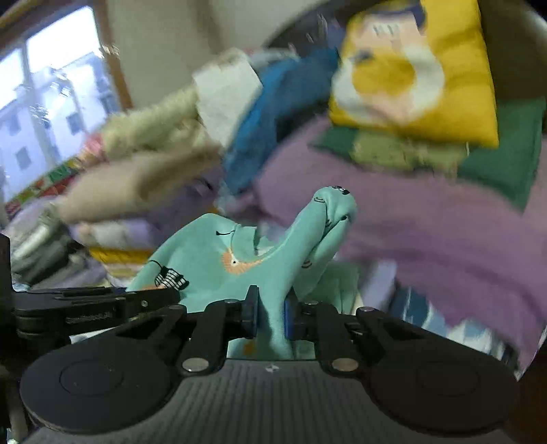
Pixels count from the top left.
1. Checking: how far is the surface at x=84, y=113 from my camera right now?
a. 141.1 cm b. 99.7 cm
a. 141.1 cm
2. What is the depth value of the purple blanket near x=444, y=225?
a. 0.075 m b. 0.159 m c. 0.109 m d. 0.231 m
d. 0.231 m
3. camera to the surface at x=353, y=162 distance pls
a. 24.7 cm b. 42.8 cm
b. 42.8 cm
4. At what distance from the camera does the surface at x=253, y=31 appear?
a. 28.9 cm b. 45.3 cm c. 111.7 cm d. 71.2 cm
c. 111.7 cm
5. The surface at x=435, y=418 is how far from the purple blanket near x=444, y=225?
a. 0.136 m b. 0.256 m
b. 0.256 m
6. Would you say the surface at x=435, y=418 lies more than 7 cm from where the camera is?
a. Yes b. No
b. No
